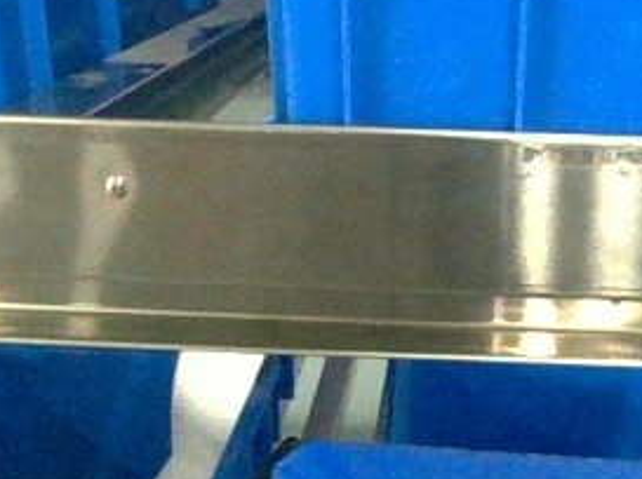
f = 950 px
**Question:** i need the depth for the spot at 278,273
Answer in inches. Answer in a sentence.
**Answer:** The camera is separated from the spot at 278,273 by 14.4 inches.

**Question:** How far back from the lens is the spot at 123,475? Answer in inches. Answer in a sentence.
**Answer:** In this image, the depth of the spot at 123,475 is roughly 41.9 inches.

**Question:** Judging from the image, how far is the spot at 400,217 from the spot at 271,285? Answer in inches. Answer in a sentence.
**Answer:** The real-world distance between the spot at 400,217 and the spot at 271,285 is approximately 2.3 inches.

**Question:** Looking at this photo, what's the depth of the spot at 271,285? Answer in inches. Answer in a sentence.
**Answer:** The camera sees the spot at 271,285 at a depth of 14.5 inches.

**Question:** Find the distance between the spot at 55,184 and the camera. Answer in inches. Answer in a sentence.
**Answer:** Looking through the camera, the spot at 55,184 is about 14.5 inches away.

